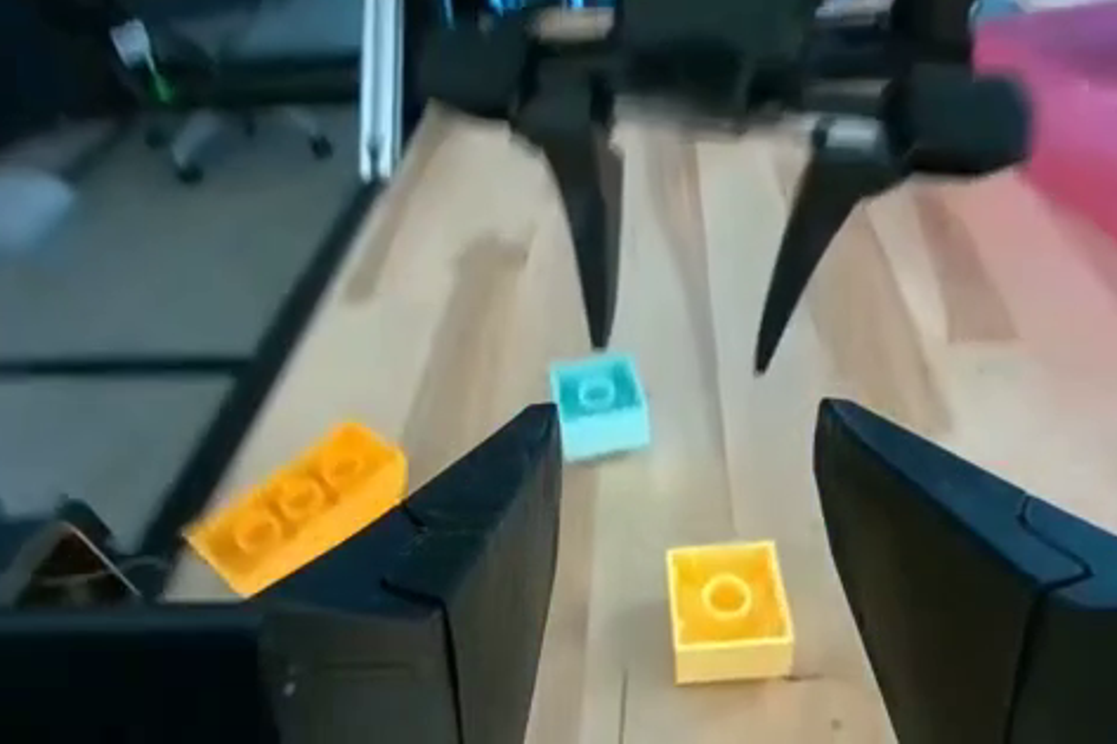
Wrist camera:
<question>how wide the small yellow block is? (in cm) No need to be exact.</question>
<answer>3 centimeters.</answer>
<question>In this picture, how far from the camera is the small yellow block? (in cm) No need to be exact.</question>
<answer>22 centimeters.</answer>
